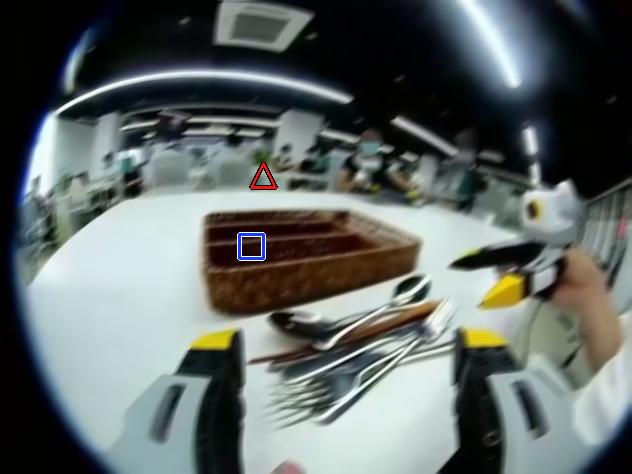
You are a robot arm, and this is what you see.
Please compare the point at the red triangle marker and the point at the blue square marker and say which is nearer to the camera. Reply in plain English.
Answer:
The point at the blue square marker is in front.
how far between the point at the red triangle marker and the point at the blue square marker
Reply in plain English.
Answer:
Estimated: 2275 millimeters.
